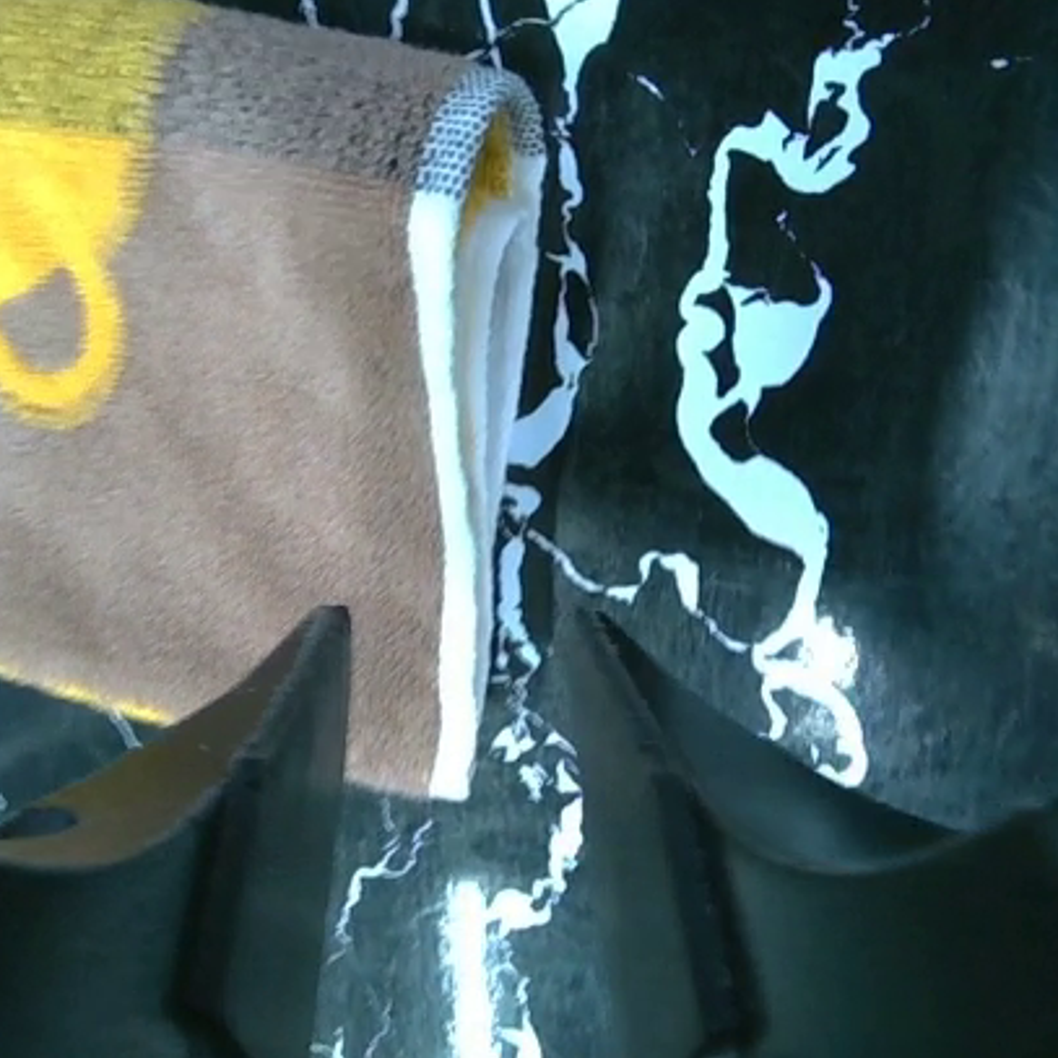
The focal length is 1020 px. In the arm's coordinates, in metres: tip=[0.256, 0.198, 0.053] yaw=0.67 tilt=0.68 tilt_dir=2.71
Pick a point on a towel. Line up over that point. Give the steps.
Towel: pixel (81, 321)
Where the gripper would land: (509, 581)
Offset right in the image ≈ -0.075 m
Offset up in the image ≈ 0.042 m
Image right, in the arm's axes = (cos(yaw), sin(yaw)) = (cos(0.67), sin(0.67)) = (0.784, 0.621)
Image up, in the arm's axes = (-sin(yaw), cos(yaw)) = (-0.621, 0.784)
Move = offset right × image right + offset up × image up = -0.075 × (0.784, 0.621) + 0.042 × (-0.621, 0.784) = (-0.085, -0.014) m
Goal = tip + move = (0.256, 0.198) + (-0.085, -0.014) = (0.171, 0.184) m
Distance to move = √((-0.085)² + (-0.014)²) = 0.086 m
Lined up to begin with (within 0.02 m)? 0.086 ≥ 0.02, so no
